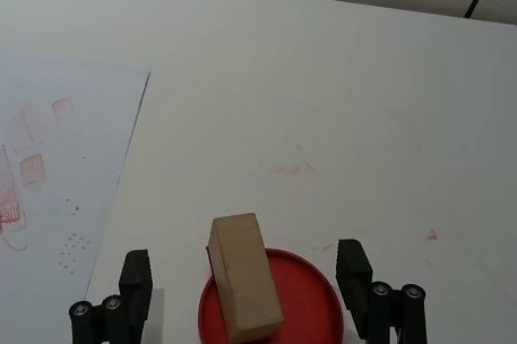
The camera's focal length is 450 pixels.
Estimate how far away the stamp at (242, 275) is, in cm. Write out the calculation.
Real size ~ 5.5 cm
Edges: (228, 216), (258, 340)
Apparent size = sqrt((258 - 228)**2 + (340 - 216)**2) = 128 px
Distance = focal length * real size / apparent size = 450 * 5.5 / 128 = 19.3 cm
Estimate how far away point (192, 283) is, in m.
0.222
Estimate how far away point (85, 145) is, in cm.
26.1
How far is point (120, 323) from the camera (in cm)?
14.2
